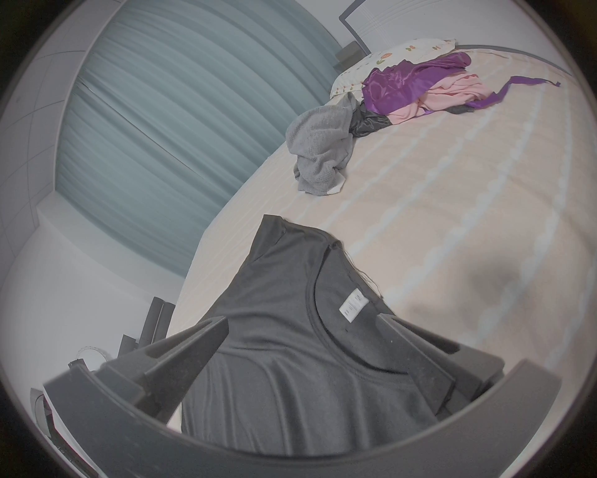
Checking: how far is pixel x=272, y=267 from my camera right now in inches? -> 11.6 inches
Which object lies further away from the lens, pixel x=178, y=287 or pixel x=284, y=187? -> pixel x=178, y=287
What's the difference between how far pixel x=376, y=202 is and how far pixel x=311, y=323 is from the camera in inches? -> 1.3 inches
Taking 9 inches as the threshold, is pixel x=441, y=226 beyond it from the camera? (yes/no) -> no
Determine the distance from pixel x=441, y=226 to pixel x=284, y=187. Use inches. -> 16.7 inches
Is pixel x=273, y=293 less than 20 inches from the camera? (yes/no) -> yes
